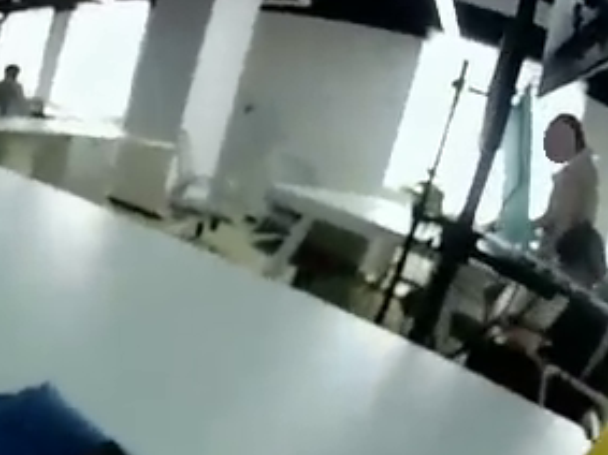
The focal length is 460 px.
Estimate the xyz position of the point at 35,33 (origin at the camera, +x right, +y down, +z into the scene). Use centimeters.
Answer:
(-349.1, -295.4, 518.8)

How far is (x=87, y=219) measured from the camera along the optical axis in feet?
2.01

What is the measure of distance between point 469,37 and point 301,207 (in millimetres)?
3474

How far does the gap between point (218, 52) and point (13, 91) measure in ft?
6.41

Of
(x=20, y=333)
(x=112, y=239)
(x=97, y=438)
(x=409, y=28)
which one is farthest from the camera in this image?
(x=409, y=28)

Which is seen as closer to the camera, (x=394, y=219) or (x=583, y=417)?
(x=583, y=417)

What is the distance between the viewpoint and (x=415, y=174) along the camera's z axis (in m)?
4.60

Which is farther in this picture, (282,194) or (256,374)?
(282,194)

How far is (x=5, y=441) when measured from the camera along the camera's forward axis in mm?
164

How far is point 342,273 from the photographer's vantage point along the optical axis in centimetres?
264.7

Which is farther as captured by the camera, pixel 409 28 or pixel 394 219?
pixel 409 28

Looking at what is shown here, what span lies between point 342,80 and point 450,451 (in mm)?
4910

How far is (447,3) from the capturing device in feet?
11.49

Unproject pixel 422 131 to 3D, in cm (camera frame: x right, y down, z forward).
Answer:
(123.9, -102.2, 459.5)

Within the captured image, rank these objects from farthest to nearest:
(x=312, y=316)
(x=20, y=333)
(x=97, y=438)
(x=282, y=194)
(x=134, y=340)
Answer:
(x=282, y=194) → (x=312, y=316) → (x=134, y=340) → (x=20, y=333) → (x=97, y=438)

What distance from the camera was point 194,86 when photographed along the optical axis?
160.81 inches

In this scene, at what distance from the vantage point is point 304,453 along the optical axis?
25.1 cm

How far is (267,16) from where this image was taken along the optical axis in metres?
5.14

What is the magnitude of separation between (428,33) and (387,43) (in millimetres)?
474

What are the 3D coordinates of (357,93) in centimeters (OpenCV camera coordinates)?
(61.3, -146.9, 481.4)

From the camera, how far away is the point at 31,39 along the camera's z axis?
17.064 feet

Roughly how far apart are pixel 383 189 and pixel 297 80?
1558 millimetres

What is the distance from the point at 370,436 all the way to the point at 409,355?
0.667 feet
